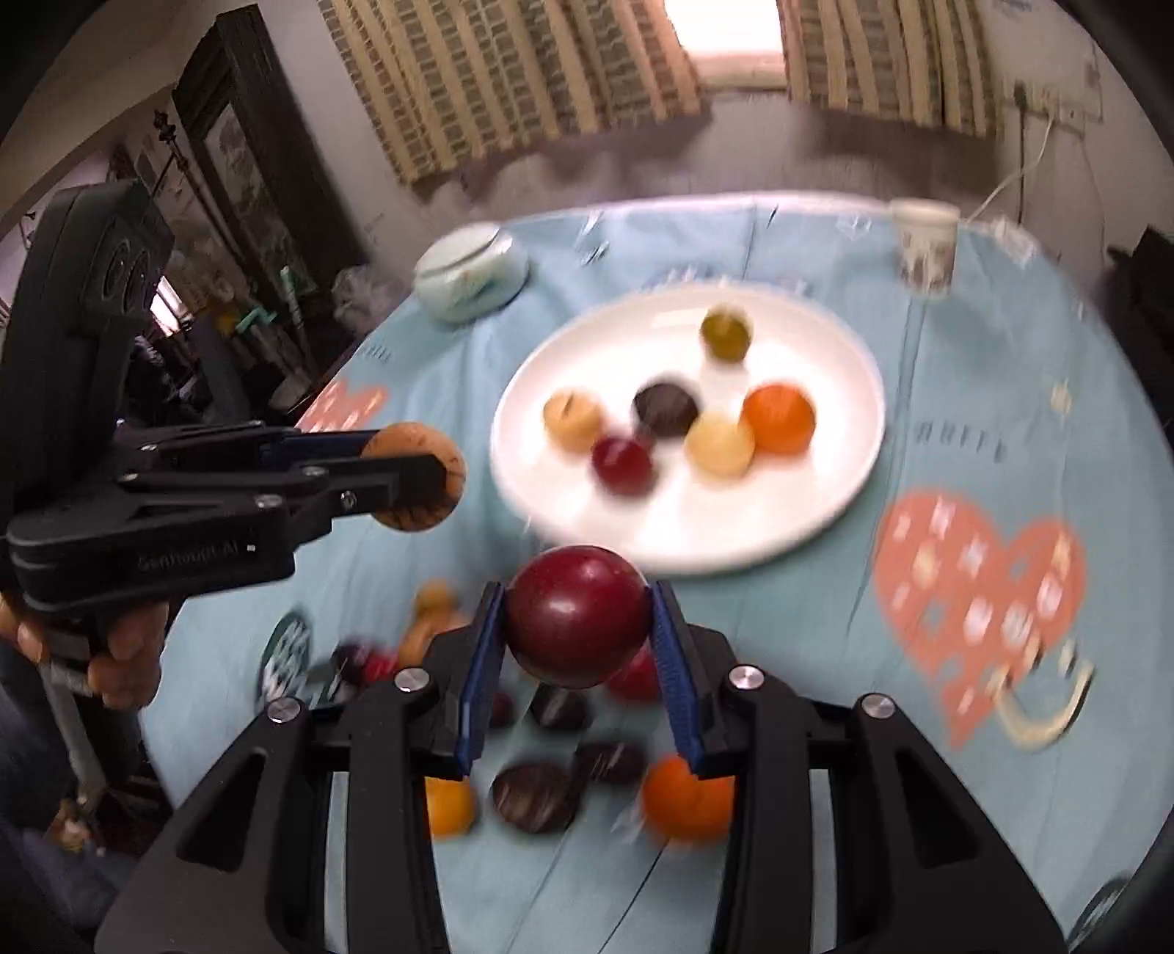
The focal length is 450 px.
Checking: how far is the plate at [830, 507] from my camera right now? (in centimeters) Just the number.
18.7
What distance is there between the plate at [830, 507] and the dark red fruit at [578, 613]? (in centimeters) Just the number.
14.5
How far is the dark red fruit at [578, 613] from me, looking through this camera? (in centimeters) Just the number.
10.3
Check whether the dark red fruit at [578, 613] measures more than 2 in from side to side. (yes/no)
no
